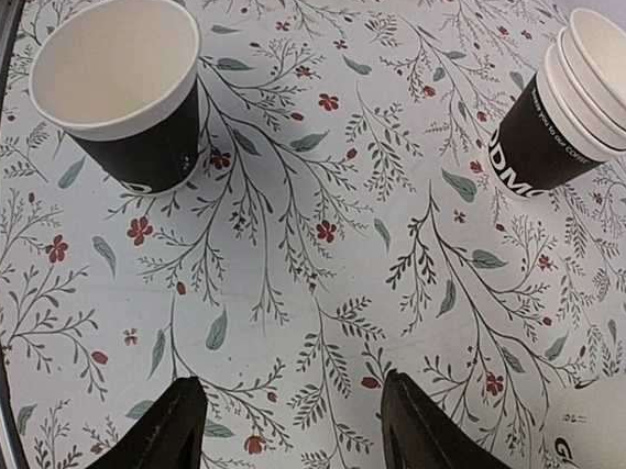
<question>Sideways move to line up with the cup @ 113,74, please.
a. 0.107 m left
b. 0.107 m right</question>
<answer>a. 0.107 m left</answer>
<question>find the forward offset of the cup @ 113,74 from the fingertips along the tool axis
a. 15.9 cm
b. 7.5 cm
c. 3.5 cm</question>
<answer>a. 15.9 cm</answer>
